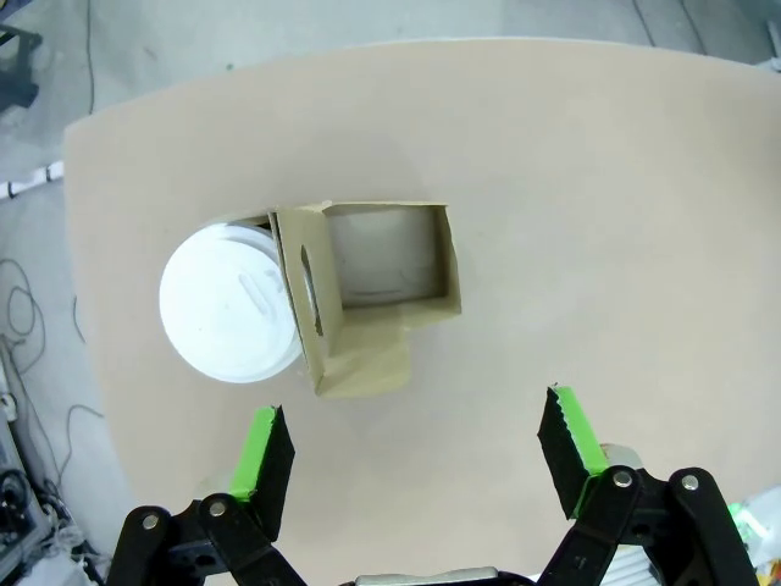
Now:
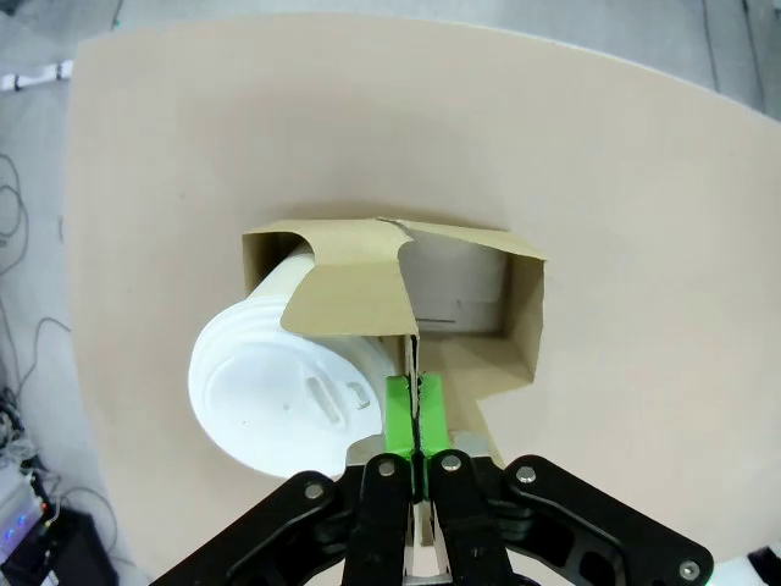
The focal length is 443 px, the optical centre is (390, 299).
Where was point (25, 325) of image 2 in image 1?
[55, 415]
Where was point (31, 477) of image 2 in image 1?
[83, 563]
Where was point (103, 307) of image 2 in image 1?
[114, 337]
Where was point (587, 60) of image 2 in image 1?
[464, 46]
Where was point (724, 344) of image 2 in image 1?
[672, 260]
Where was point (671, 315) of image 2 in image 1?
[605, 242]
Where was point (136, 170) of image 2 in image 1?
[126, 219]
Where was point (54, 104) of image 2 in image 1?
[48, 203]
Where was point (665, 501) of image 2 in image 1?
[665, 429]
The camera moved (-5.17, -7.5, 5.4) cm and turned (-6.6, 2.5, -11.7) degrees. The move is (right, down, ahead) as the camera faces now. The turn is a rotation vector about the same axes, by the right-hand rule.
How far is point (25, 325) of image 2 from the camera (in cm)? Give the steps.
In image 1: (55, 415)
Lens distortion: too large to triangulate
Depth ≈ 131.3 cm
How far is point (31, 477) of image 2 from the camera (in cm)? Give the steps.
In image 1: (83, 563)
Lens distortion: too large to triangulate
Depth ≈ 142.4 cm
